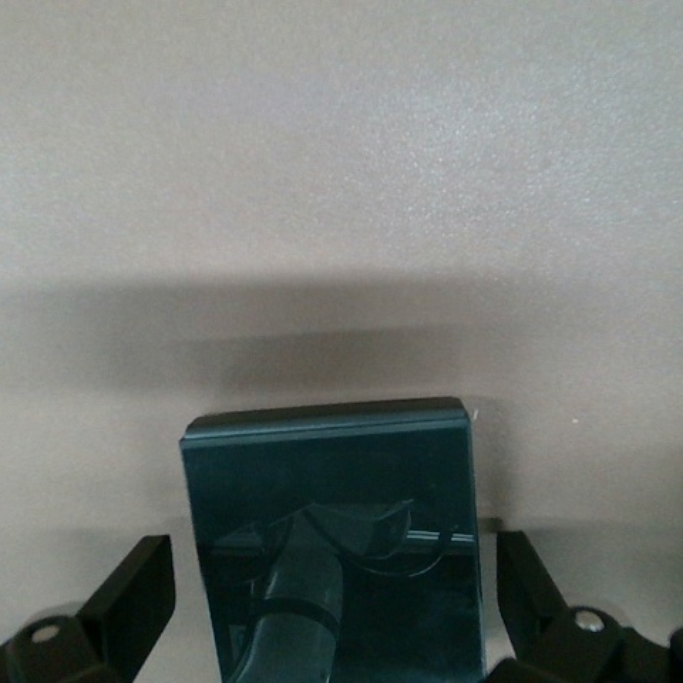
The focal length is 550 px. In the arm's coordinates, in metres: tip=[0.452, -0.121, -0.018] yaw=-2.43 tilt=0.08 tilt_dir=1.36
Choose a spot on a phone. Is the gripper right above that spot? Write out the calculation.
Phone: pixel (333, 498)
Where the gripper would land: (335, 544)
Error right in the image ≈ 0.004 m
Error up in the image ≈ 0.027 m
Image right, in the arm's axes = (cos(yaw), sin(yaw)) = (cos(-2.43), sin(-2.43)) = (-0.757, -0.653)
Image up, in the arm's axes = (-sin(yaw), cos(yaw)) = (0.653, -0.757)
Move = error right * image right + error up * image up = 0.004 * (-0.757, -0.653) + 0.027 * (0.653, -0.757) = (0.015, -0.023) m
Goal = tip + move = (0.452, -0.121) + (0.015, -0.023) = (0.467, -0.144) m
Distance to move = sqrt(0.015^2 + (-0.023)^2) = 0.027 m
Lined up (within 0.02 m)? 0.027 >= 0.02, so no
